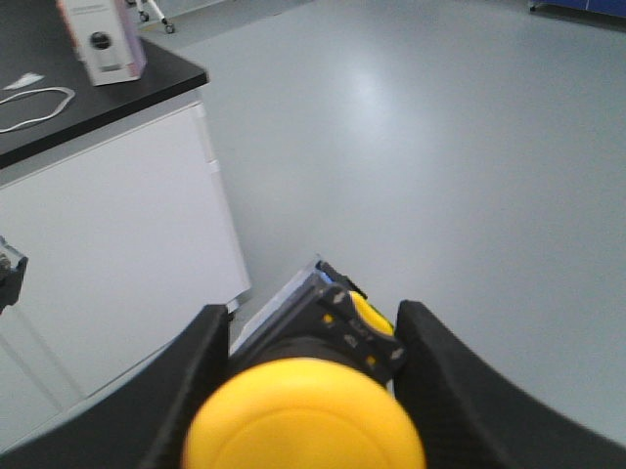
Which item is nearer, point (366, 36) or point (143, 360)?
point (143, 360)

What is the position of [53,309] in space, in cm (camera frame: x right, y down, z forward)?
(-55.9, 19.6, 105.3)

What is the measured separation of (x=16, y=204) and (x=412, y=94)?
200.9cm

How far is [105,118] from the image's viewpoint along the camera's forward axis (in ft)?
3.00

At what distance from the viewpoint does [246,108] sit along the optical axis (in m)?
2.58

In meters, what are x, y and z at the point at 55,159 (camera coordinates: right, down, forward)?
(-0.473, -0.108, 0.897)

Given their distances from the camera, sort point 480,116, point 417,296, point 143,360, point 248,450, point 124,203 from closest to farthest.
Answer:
point 248,450 → point 124,203 → point 143,360 → point 417,296 → point 480,116

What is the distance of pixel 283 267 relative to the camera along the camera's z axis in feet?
5.30

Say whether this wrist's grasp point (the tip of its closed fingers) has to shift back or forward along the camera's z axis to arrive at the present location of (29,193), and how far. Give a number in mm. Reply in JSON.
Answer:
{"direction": "forward", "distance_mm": 779}

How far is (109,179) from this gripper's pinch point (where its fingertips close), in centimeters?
96.5

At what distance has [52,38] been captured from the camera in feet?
4.50

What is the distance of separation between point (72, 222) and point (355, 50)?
2.46m

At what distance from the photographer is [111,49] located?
978 mm

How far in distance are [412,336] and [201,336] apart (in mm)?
44

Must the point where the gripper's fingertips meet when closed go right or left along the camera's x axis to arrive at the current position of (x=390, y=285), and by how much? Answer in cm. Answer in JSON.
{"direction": "right", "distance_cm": 24.2}

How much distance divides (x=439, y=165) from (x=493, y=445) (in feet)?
6.54

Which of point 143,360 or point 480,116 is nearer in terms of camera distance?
point 143,360

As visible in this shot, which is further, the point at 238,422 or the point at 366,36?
the point at 366,36

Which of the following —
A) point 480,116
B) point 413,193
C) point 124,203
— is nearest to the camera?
point 124,203

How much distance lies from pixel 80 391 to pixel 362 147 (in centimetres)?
144.2

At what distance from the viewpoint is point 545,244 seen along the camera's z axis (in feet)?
5.18

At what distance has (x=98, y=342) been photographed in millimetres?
1180

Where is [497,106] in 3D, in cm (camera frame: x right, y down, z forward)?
(86.7, -53.0, 229.5)

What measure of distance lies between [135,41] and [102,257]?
1.551 feet

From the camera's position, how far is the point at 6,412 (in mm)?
1103

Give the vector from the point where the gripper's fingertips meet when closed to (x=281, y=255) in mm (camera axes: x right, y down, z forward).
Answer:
(-109, 98, 1544)

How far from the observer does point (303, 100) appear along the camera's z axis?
258.8 cm
